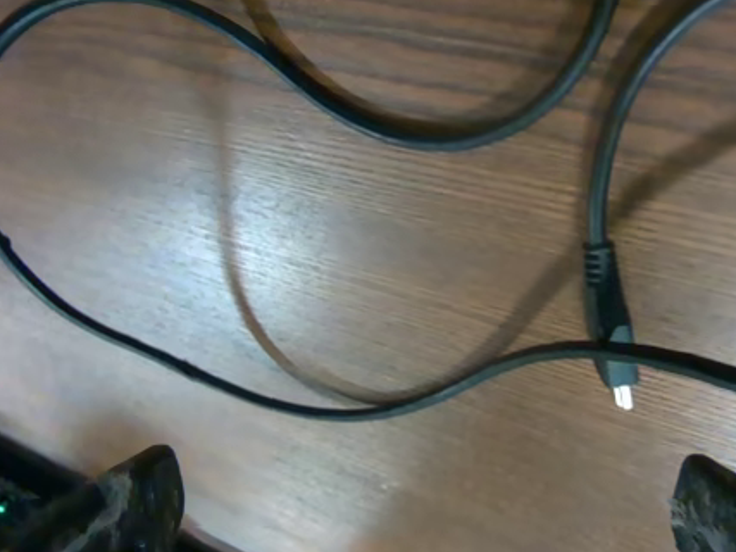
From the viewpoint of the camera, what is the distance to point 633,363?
0.520 feet

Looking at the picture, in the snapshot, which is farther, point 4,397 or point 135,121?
point 4,397

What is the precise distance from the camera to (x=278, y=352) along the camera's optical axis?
10.55 inches

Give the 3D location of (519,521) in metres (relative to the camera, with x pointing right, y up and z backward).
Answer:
(0.066, -0.107, -0.236)

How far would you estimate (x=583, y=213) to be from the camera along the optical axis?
16.5 cm

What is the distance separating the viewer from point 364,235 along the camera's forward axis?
212mm

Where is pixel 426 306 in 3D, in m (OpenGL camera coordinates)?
(0.023, -0.011, -0.211)

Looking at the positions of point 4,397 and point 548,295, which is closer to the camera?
point 548,295

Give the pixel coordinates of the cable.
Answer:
(600,285)

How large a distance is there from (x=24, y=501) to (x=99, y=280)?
9.69 inches

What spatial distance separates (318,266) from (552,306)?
0.096 metres

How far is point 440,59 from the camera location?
0.552ft

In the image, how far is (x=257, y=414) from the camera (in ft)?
0.981

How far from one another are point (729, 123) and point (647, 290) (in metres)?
0.054

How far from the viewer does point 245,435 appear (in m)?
0.314

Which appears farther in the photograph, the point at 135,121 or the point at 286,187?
the point at 135,121

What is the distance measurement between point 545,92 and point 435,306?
8.7 cm

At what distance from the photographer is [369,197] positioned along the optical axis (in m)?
0.203
